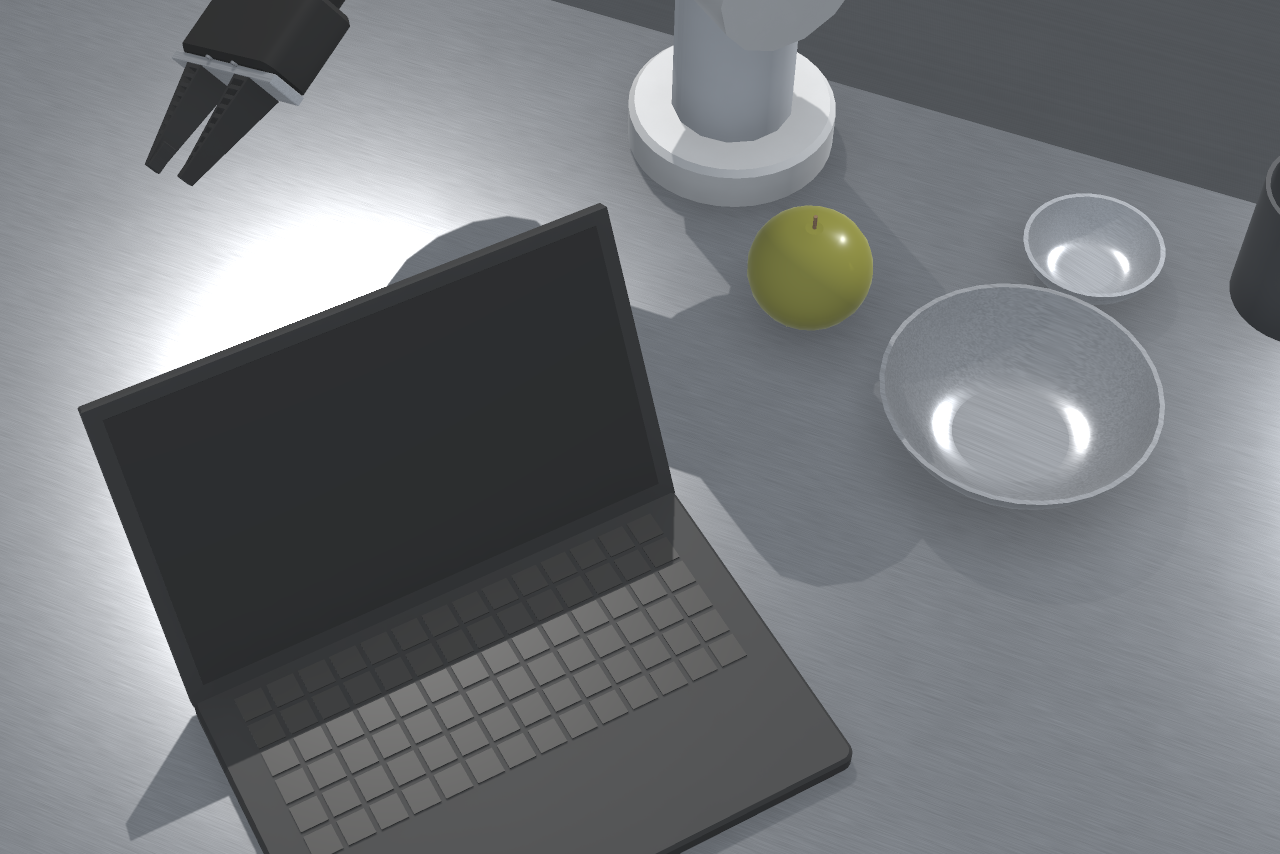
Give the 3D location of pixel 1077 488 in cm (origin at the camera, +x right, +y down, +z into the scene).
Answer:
(26.1, 3.7, 124.9)

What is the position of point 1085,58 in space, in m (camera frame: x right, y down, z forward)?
(0.386, -0.319, 1.815)

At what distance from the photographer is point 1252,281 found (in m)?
1.329

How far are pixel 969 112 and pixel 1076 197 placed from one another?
1.807 feet

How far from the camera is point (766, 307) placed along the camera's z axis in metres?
1.315

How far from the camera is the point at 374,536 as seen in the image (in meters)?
1.168

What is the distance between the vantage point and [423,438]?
116.0 centimetres

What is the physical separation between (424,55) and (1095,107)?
659 millimetres

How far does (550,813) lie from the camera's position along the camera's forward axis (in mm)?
1117

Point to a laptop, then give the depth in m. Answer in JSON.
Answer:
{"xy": [455, 574], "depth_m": 1.200}

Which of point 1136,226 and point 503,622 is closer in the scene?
point 503,622

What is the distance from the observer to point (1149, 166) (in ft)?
6.157

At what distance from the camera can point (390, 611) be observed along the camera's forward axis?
3.903 feet

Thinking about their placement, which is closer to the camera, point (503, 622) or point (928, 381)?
point (503, 622)

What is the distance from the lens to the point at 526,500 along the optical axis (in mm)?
1204

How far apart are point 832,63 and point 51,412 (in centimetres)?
89.9

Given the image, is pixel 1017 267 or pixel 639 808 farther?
pixel 1017 267

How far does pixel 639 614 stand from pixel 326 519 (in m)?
0.186
